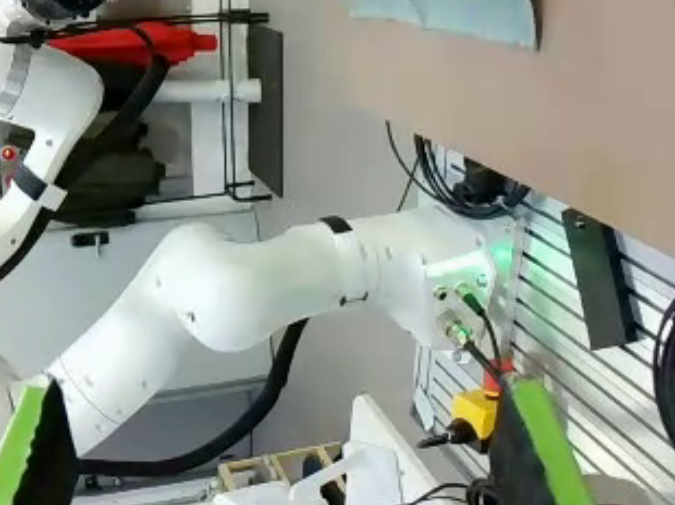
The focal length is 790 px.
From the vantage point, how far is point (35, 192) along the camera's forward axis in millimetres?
847

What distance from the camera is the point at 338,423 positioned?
3.703 meters

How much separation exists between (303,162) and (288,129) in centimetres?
22.7

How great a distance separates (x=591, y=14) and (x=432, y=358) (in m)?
0.709

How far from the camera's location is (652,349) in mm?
726

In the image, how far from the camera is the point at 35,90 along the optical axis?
2.536 feet

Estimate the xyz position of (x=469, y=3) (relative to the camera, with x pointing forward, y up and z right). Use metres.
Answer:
(0.664, 0.216, 0.118)

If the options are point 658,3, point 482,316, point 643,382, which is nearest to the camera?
point 658,3

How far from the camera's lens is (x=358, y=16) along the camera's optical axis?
0.912 metres

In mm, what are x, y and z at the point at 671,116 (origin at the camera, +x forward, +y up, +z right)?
(483, 86, 220)

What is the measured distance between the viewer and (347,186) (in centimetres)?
326.1

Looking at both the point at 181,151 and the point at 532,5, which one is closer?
the point at 532,5

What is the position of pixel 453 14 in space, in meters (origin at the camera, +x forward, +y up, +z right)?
(0.703, 0.218, 0.110)

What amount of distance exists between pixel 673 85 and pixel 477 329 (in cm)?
52.7

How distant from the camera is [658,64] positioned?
19.09 inches

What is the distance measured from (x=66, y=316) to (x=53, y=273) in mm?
296

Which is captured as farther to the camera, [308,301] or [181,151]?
[181,151]

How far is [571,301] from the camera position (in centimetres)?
83.8

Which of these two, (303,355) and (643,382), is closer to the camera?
(643,382)

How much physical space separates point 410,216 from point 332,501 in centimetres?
55.7

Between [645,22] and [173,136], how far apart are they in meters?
4.071

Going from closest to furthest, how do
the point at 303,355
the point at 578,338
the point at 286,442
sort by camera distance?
1. the point at 578,338
2. the point at 303,355
3. the point at 286,442

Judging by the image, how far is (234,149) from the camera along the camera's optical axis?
4.508m
